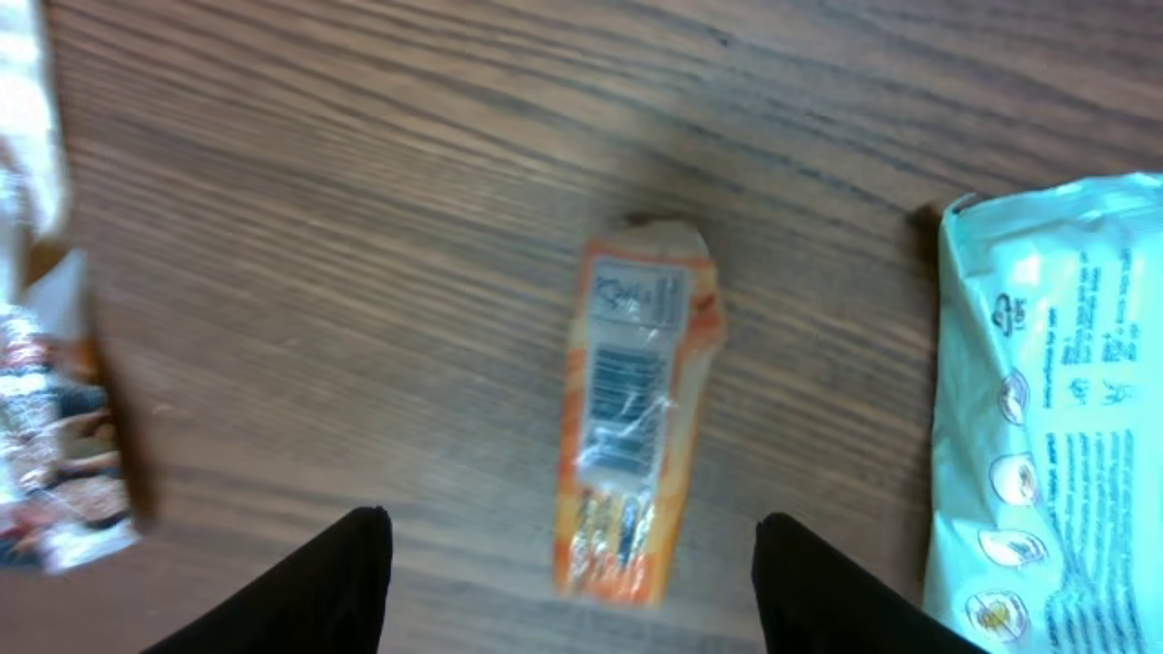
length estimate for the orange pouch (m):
0.09
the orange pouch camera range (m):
0.11
